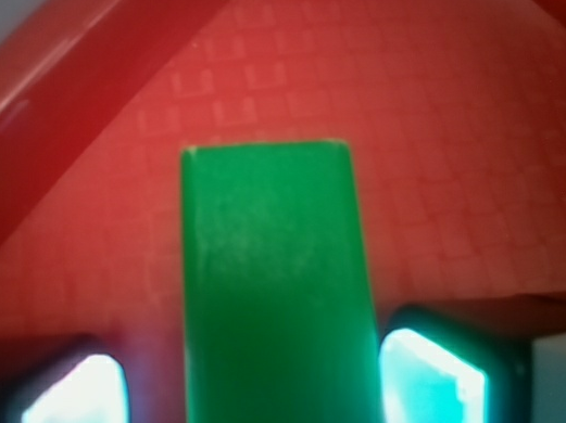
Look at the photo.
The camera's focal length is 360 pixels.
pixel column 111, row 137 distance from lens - 6.8 cm.
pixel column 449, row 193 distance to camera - 7.7 cm.
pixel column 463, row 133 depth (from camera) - 8.1 cm.
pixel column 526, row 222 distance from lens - 7.8 cm.
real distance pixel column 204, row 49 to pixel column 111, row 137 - 2.7 cm.
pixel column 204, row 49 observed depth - 7.6 cm.
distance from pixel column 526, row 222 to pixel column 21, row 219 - 10.3 cm.
